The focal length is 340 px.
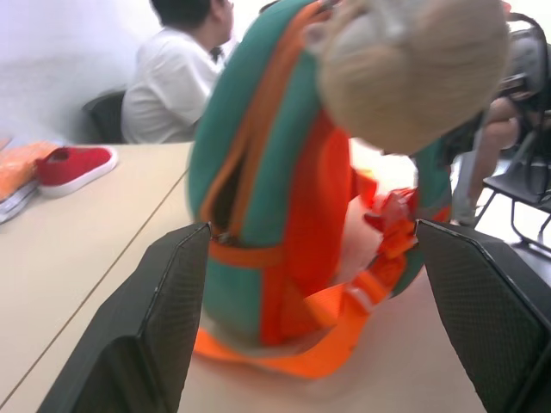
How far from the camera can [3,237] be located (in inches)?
15.69

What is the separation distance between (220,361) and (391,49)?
22.2cm

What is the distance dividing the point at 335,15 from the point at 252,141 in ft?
0.236

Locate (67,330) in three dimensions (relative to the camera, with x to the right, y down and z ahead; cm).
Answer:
(-17.2, 10.2, 27.8)

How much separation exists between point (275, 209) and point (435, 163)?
0.107 m

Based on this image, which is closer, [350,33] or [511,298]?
[511,298]

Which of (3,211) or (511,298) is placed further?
(3,211)

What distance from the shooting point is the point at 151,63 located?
895 mm

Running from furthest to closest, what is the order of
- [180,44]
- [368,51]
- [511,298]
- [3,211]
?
[180,44]
[3,211]
[368,51]
[511,298]

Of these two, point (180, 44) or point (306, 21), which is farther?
point (180, 44)

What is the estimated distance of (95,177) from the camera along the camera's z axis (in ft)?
1.776

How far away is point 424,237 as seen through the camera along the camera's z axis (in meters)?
0.098

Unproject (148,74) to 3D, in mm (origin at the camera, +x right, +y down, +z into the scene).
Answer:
(-338, -358, 901)

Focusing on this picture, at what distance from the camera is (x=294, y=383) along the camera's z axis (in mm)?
226

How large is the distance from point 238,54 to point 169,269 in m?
0.141

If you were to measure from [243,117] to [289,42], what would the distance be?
0.043 m

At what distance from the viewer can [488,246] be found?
73 mm

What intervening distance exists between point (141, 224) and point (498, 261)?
1.342 feet

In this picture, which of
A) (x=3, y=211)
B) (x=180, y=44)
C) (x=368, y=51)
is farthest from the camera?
(x=180, y=44)

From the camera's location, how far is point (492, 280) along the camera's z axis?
0.067 metres

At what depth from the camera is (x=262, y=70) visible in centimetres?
17.1

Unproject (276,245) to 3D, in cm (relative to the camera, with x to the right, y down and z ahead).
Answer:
(0.1, 2.3, 20.3)

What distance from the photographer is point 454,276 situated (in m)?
0.080
